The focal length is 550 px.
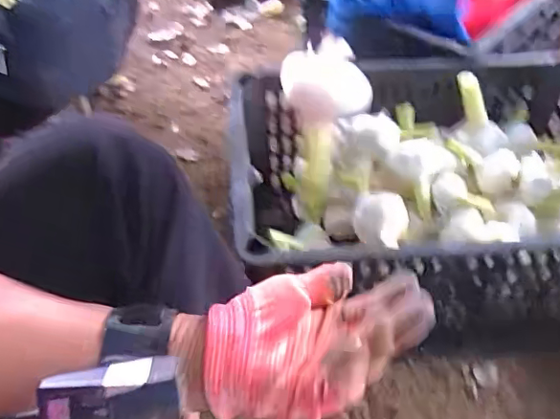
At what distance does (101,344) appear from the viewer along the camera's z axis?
309 mm

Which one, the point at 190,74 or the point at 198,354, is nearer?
the point at 198,354

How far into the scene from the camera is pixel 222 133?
98.7 cm

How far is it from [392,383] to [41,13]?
26.43 inches

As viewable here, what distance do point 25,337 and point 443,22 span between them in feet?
1.980

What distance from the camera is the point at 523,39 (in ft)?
2.622

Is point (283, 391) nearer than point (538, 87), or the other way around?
point (283, 391)

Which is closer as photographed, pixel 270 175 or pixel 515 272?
pixel 515 272

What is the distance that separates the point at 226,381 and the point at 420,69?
0.506m

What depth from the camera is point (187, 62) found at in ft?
3.697

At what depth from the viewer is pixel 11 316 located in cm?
30.7

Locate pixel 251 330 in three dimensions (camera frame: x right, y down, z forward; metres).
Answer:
(-0.016, 0.070, 0.318)

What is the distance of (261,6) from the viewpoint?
1.200 meters

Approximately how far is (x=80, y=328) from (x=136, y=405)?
6.8 centimetres

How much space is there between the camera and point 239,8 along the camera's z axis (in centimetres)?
122.6

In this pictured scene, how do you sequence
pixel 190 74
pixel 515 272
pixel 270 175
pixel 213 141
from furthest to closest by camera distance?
1. pixel 190 74
2. pixel 213 141
3. pixel 270 175
4. pixel 515 272

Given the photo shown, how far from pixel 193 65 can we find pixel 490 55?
2.034 feet

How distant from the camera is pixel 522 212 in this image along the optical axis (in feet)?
1.989

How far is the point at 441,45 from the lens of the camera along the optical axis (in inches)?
27.45

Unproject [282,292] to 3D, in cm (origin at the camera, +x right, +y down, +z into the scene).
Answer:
(0.2, 5.1, 33.8)

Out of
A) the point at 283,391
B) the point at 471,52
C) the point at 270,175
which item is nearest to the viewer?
the point at 283,391

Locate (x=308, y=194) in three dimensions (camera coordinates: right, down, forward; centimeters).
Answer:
(4.0, -2.0, 74.9)

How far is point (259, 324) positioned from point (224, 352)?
2.5 centimetres
